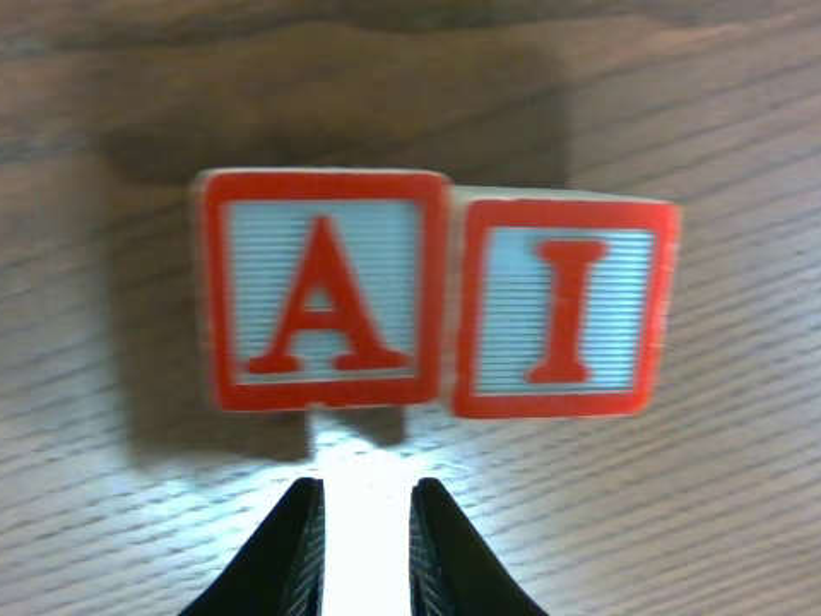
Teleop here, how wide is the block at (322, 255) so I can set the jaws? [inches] 1.1 in
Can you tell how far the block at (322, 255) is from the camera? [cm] 6.7 cm
